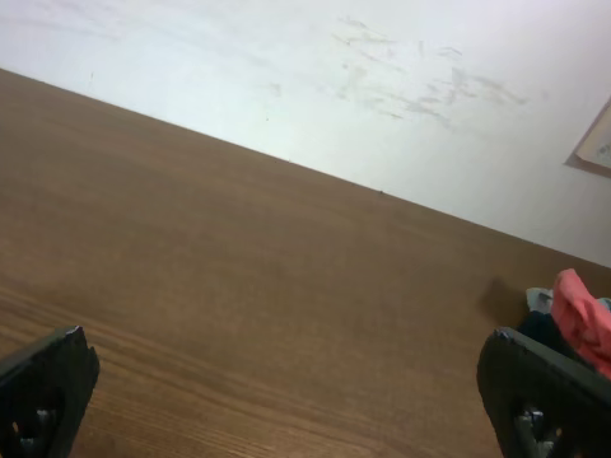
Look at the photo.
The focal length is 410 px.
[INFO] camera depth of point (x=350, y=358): 13.3 inches
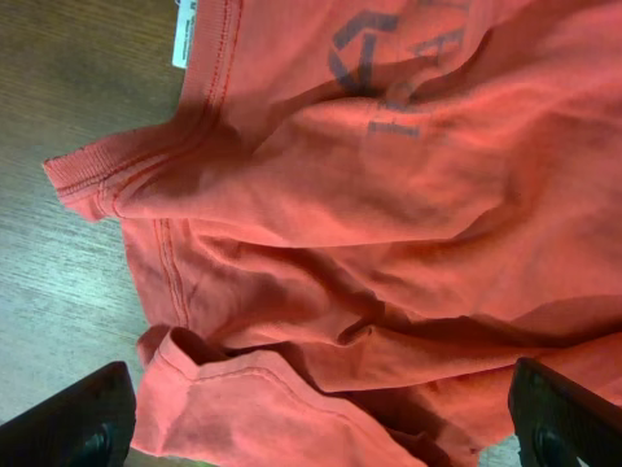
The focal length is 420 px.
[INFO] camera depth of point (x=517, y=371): 3.6 inches
